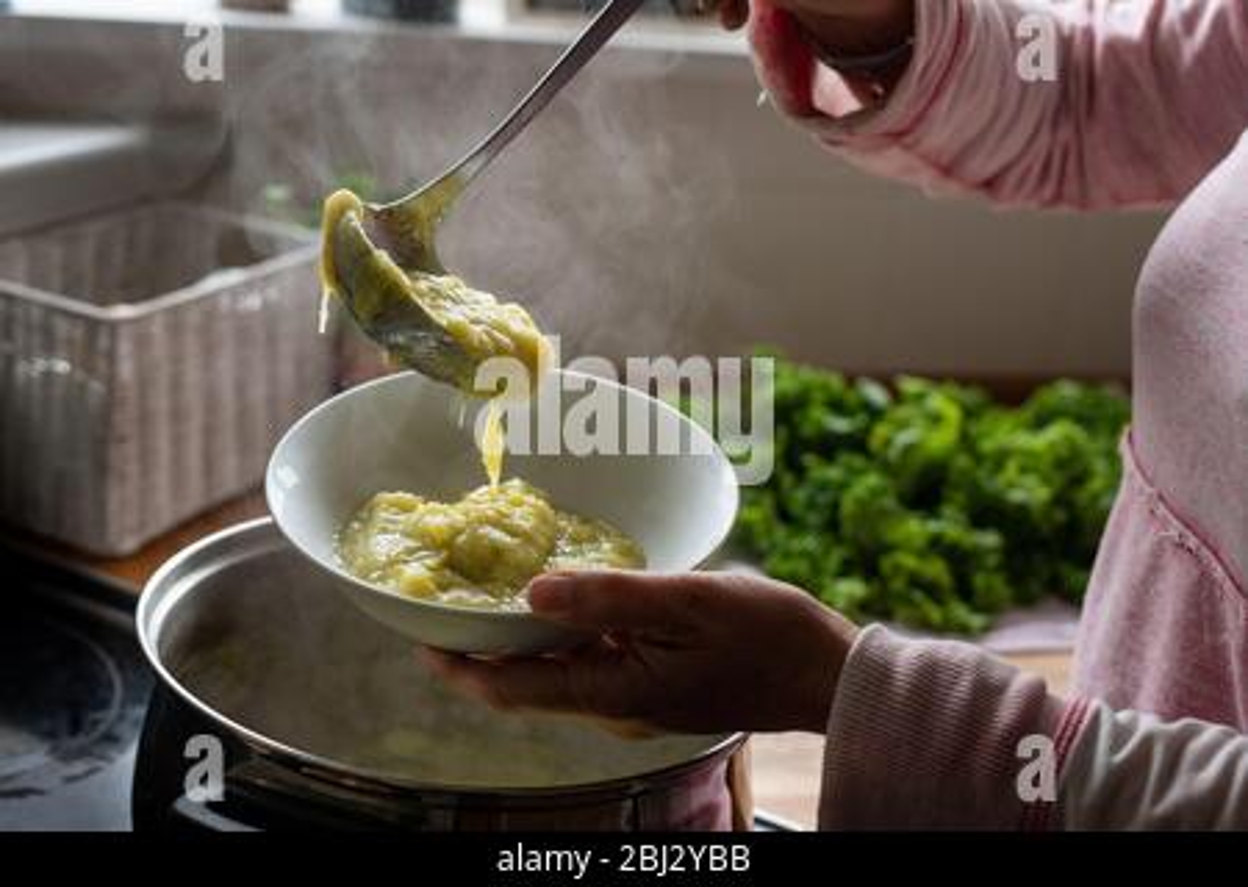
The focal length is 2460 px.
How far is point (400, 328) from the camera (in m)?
0.876
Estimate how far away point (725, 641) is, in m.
0.815
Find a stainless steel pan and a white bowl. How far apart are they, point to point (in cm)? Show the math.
Stainless steel pan: at (381, 716), depth ≈ 98.5 cm
White bowl: at (450, 467), depth ≈ 94.5 cm
Difference across the image ≈ 10.5 cm
Depth difference = 98.5 − 94.5 = 4.0 cm
Distance = √(difference across the image² + depth difference²) = √(10.5² + 4.0²) = 11.2 cm
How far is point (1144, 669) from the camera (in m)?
0.943
